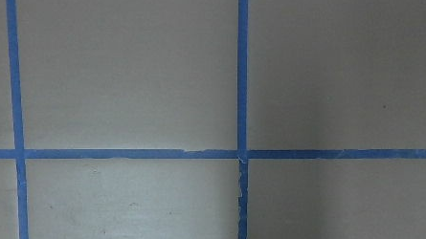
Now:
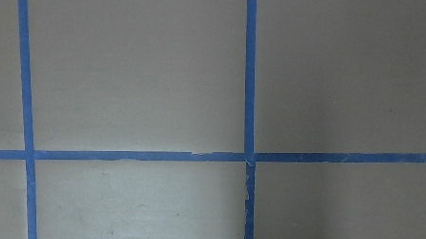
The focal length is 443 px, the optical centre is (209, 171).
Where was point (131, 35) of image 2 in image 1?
[121, 32]
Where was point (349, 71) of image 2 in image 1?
[343, 66]
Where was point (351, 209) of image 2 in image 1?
[346, 206]
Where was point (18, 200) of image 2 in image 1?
[9, 200]
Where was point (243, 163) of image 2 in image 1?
[236, 161]
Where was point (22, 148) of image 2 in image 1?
[12, 147]
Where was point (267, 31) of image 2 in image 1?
[259, 26]
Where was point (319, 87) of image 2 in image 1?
[312, 83]
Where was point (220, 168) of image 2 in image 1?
[213, 166]
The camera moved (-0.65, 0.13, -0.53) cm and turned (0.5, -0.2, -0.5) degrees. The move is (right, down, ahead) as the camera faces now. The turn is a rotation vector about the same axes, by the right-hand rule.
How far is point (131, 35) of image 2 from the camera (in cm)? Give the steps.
In image 1: (121, 32)
Lens distortion: small
Corrected for the turn = (121, 32) rotated by (-0.5, 0.2, 0.5) degrees = (124, 36)
Shift in x = 124 - 131 = -7 px, too small to triangulate
Estimated depth ≈ 46.6 cm
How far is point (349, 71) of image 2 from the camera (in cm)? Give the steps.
In image 1: (343, 66)
Lens distortion: small
Corrected for the turn = (343, 66) rotated by (-0.5, 0.2, 0.5) degrees = (345, 71)
Shift in x = 345 - 349 = -4 px, too small to triangulate
Estimated depth ≈ 46.9 cm
